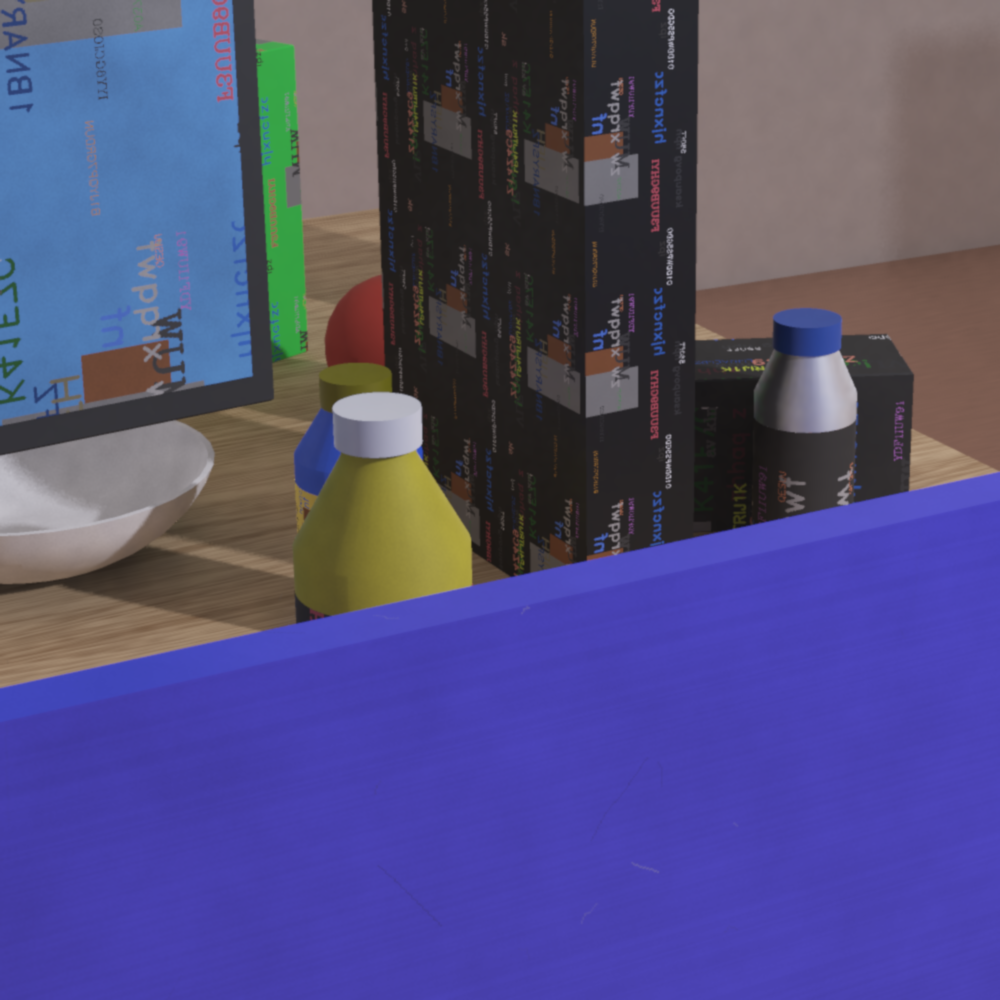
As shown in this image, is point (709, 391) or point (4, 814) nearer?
point (4, 814)

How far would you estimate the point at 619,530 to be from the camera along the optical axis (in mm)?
1094

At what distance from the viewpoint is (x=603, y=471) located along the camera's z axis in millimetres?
1080

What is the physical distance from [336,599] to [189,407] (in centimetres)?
14.5

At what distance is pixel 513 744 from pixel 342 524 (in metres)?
0.157

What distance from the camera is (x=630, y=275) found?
1.057 meters

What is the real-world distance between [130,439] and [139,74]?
1.125ft

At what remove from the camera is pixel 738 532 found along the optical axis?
77.5 cm

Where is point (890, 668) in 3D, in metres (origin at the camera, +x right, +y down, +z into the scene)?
(0.120, 0.052, 0.797)

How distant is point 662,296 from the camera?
106.8 cm

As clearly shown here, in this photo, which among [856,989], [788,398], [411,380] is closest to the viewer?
[856,989]

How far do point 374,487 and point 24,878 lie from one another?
232 mm

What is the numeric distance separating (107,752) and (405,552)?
208mm

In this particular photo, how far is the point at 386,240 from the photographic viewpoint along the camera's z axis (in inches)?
47.29

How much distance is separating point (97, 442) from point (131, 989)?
0.579 meters

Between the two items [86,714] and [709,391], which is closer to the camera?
[86,714]

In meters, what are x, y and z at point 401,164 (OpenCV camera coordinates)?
(-0.045, -0.152, 1.173)

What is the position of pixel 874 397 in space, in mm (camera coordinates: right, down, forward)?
(171, -47, 1184)

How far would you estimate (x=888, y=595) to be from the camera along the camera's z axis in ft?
2.583

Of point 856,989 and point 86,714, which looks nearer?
point 86,714

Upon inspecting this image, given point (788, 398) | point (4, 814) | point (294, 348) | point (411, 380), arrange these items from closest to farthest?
point (4, 814), point (788, 398), point (411, 380), point (294, 348)

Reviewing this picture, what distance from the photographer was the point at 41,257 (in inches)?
36.75

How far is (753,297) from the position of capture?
4521 millimetres
